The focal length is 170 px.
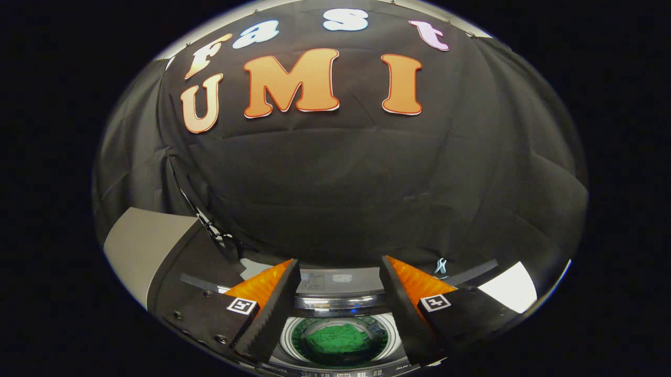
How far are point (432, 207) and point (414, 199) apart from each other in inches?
5.55

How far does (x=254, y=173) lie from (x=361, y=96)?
1.909 ft

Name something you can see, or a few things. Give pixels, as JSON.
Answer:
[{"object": "washing machine", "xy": [336, 303]}]

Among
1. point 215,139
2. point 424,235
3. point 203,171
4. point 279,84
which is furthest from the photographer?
point 424,235

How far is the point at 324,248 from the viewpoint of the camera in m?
0.889

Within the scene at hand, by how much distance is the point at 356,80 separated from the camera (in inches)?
19.94

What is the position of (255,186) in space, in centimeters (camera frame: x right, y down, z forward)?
(-39.0, -3.2, 70.8)

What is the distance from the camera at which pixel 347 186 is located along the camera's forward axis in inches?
28.41

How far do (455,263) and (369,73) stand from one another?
1.444 metres

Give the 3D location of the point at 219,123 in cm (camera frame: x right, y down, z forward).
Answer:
(-53.9, -35.2, 54.1)

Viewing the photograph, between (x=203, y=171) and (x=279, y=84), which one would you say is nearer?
(x=279, y=84)

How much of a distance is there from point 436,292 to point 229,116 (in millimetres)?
831

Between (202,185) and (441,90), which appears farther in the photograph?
(202,185)

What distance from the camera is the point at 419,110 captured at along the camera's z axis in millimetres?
568

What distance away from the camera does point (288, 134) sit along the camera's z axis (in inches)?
23.77

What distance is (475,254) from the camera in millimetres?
787

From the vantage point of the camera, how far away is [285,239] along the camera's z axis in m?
0.866

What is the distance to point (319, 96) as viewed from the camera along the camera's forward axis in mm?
532
